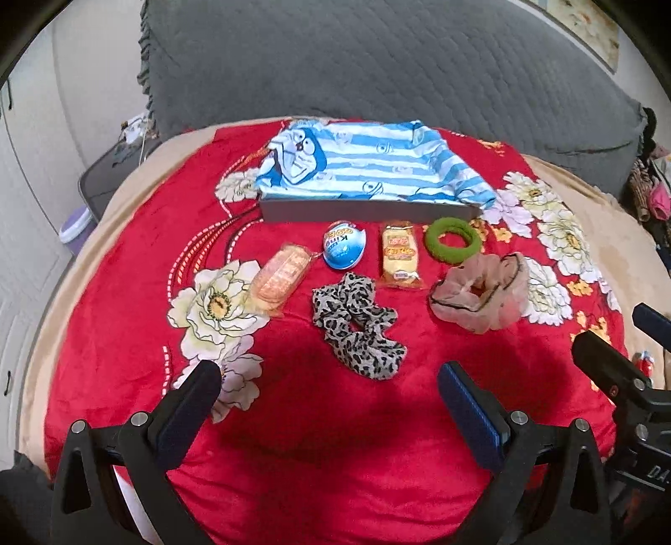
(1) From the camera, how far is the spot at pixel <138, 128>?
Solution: Somewhere near 705 millimeters.
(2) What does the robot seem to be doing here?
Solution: It seems to be getting ready to pick up or sort small items laid out on a bed.
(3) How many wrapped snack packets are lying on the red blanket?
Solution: There are two wrapped snack packets on the red blanket.
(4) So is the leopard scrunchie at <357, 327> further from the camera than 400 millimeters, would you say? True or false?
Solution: False.
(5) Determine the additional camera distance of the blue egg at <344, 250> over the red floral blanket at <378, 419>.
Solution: Roughly 84 millimeters.
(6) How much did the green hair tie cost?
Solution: Can't tell from the photo.
